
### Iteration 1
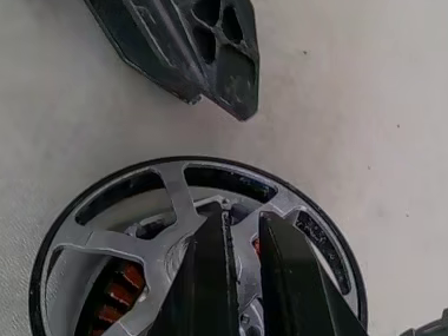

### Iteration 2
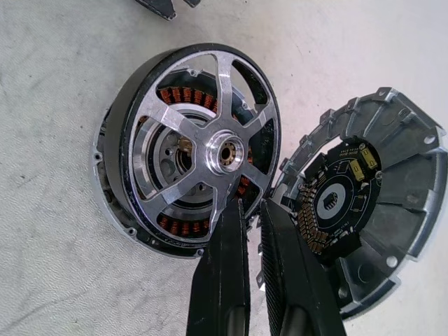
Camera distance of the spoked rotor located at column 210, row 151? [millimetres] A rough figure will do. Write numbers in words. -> One hundred twenty-nine millimetres
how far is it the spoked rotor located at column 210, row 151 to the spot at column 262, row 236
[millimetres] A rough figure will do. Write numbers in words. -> Fifty-five millimetres
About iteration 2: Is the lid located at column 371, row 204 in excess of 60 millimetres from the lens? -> Yes
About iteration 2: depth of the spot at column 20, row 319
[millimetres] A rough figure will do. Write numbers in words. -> One hundred eighteen millimetres
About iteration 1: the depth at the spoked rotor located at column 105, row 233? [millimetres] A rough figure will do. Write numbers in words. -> One hundred five millimetres
